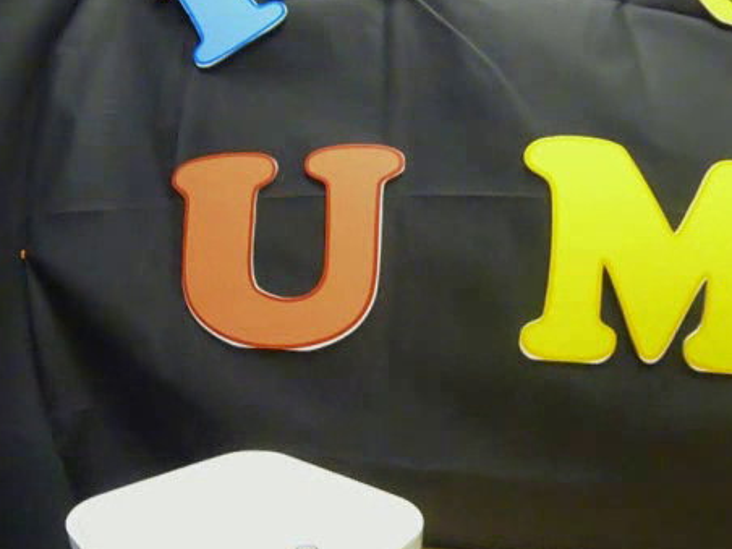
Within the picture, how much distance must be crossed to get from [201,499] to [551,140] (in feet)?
1.758

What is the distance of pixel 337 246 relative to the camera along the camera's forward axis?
0.590 meters

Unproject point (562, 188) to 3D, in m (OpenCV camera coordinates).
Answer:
(0.213, -0.118, 0.542)

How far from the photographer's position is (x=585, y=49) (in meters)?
0.571

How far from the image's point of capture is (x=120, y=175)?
26.40 inches

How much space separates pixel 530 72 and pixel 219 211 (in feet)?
1.406

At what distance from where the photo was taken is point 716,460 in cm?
48.1

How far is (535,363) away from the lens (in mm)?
530

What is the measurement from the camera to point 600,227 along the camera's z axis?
0.528m

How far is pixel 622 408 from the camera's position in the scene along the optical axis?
1.658 ft

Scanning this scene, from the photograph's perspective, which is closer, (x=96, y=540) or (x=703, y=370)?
(x=96, y=540)

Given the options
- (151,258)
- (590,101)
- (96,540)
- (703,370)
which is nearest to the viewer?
(96,540)

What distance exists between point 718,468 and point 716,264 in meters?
0.278

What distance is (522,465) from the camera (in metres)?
0.532

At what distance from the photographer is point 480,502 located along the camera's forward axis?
0.553m

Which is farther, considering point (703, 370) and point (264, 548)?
point (703, 370)

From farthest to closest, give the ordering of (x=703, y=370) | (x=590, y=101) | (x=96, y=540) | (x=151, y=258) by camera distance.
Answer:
(x=151, y=258) → (x=590, y=101) → (x=703, y=370) → (x=96, y=540)

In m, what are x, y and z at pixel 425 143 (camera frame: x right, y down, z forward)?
(0.068, -0.178, 0.591)

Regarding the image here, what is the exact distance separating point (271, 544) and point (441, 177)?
46.8cm

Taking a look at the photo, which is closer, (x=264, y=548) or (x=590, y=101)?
(x=264, y=548)

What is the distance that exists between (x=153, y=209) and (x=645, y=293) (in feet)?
2.009

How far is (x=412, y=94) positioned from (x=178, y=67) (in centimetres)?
36.0

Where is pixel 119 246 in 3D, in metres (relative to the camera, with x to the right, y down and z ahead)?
(-0.332, -0.059, 0.653)
